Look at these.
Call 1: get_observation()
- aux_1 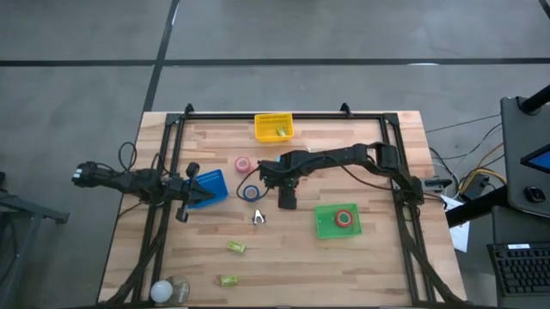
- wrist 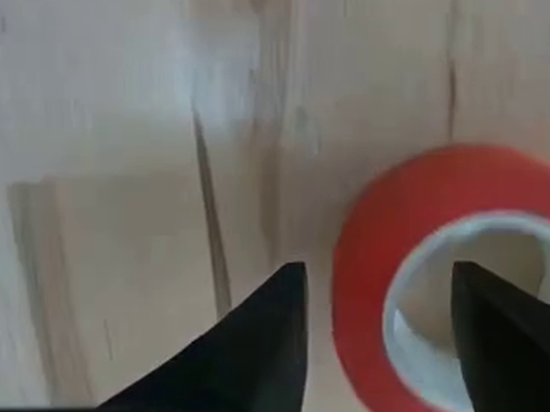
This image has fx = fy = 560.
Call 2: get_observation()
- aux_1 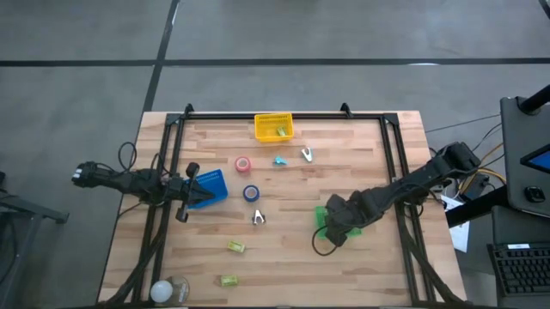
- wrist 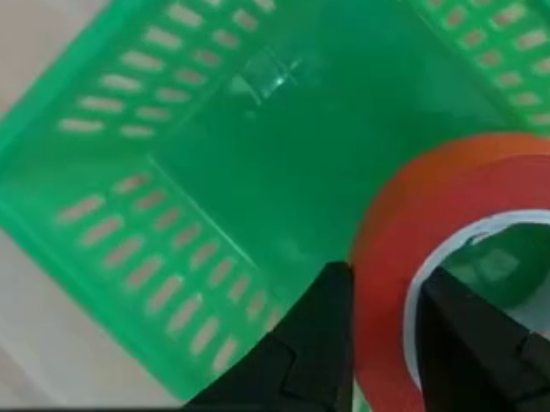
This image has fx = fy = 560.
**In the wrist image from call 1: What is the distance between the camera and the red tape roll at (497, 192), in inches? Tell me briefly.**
Looks like 4.4 inches.

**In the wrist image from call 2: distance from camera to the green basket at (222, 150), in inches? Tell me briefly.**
6.5 inches.

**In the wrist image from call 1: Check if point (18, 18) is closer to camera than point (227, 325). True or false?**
False

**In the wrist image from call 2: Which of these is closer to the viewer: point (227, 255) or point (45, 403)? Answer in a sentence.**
Point (227, 255) is closer.

